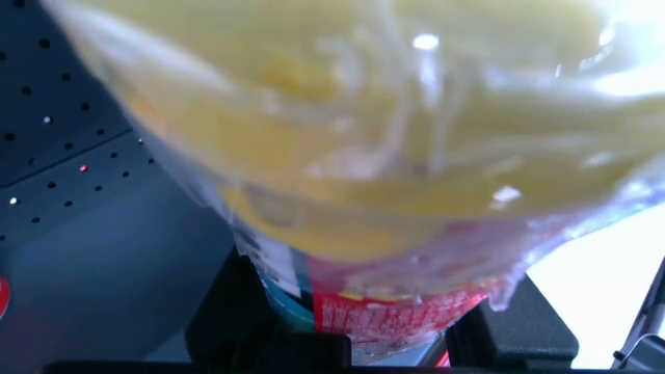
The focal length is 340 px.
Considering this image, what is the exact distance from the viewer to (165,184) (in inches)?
12.86

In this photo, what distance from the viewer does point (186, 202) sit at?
324 mm

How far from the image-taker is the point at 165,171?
1.077 ft
